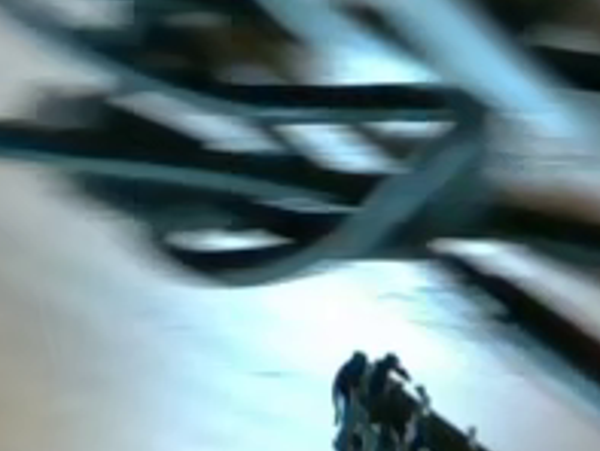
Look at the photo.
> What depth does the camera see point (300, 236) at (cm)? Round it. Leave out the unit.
15
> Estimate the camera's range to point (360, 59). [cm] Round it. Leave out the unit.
13
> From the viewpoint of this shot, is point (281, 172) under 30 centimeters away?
Yes.
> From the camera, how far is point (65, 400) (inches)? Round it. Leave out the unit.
7
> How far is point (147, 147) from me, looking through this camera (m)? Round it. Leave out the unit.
0.15
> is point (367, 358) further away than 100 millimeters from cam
Yes.
